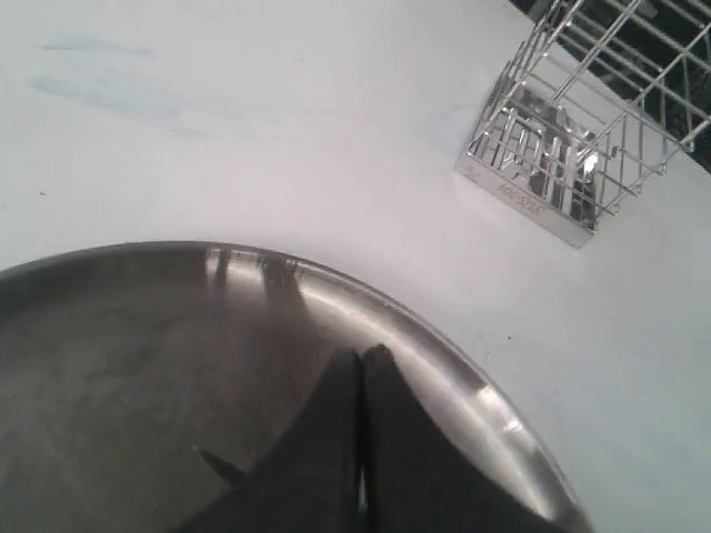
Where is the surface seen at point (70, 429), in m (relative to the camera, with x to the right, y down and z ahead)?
(-0.086, 0.057, 0.168)

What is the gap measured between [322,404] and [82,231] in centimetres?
16.7

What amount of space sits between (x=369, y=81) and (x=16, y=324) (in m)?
0.278

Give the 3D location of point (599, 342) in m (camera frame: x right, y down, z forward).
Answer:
(0.132, 0.054, 0.296)

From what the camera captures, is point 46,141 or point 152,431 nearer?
point 152,431

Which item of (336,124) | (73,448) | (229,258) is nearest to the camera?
(73,448)

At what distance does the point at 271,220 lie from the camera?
261 millimetres

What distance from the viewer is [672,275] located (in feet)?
1.222

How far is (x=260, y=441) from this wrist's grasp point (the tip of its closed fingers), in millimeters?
84

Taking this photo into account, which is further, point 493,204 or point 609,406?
point 493,204

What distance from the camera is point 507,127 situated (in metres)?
0.401

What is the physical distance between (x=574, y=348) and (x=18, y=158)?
0.275 meters

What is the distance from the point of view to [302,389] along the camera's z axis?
20.4cm

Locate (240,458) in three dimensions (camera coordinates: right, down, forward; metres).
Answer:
(-0.038, 0.072, 0.182)

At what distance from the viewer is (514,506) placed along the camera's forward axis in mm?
63

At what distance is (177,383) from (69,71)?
17.4cm

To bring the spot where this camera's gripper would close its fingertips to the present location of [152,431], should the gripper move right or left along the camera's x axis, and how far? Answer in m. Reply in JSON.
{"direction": "left", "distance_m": 0.067}

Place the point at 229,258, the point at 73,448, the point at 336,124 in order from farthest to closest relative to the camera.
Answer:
the point at 336,124
the point at 229,258
the point at 73,448

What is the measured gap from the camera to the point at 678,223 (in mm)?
433

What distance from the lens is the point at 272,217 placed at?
0.862 ft

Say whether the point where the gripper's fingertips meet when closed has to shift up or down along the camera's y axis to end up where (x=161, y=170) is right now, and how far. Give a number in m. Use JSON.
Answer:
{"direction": "up", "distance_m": 0.065}

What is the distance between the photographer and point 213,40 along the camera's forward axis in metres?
0.335

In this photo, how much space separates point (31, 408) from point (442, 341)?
0.151 m

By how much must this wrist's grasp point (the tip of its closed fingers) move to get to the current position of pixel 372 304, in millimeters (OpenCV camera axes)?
(6, -5, 113)

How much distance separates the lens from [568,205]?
35.5cm

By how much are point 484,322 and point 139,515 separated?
17.3 cm

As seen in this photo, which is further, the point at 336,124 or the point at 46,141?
the point at 336,124
